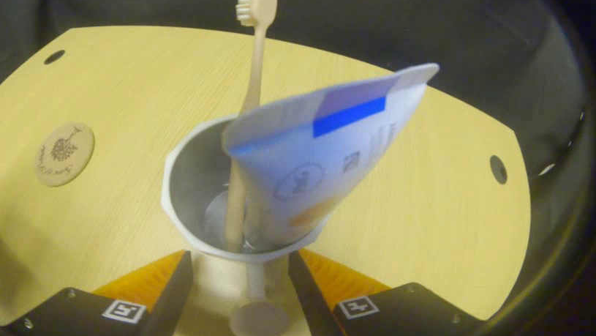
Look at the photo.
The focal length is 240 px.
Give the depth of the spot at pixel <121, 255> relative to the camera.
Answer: 14.0 cm
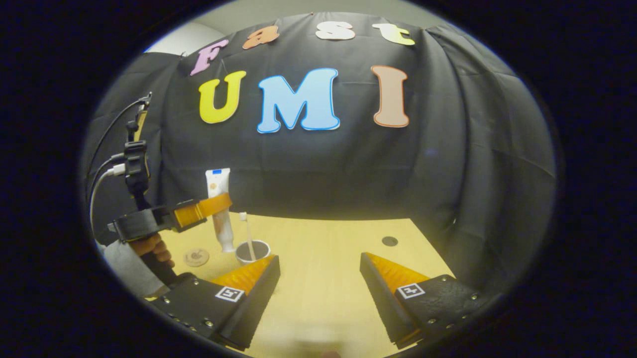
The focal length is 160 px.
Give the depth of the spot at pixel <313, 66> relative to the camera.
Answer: 49.3 cm
